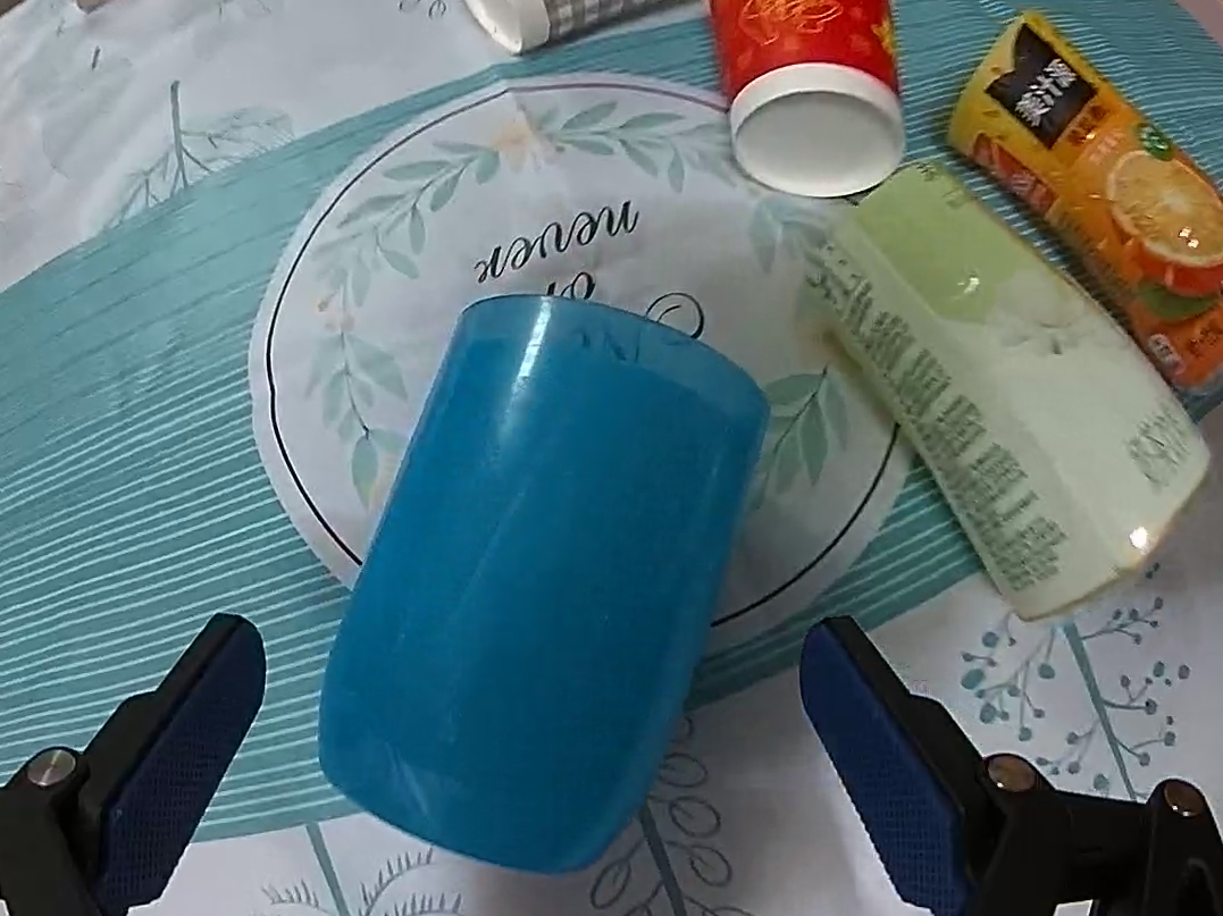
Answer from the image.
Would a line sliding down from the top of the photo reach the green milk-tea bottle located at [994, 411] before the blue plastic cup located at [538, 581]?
yes

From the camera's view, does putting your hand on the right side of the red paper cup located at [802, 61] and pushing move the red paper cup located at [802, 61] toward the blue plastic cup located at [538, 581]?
yes

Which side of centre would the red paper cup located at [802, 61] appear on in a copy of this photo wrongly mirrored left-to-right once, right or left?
left

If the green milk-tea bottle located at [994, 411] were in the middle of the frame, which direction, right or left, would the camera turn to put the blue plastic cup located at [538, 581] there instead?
left

